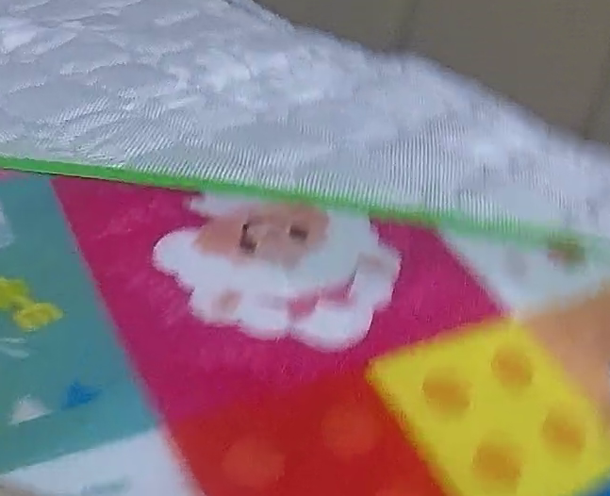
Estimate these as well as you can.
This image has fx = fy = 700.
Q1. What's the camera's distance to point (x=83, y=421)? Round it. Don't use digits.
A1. twenty-five centimetres

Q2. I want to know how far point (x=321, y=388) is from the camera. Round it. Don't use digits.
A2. twenty-eight centimetres

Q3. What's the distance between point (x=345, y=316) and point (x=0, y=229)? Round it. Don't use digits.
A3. eighteen centimetres

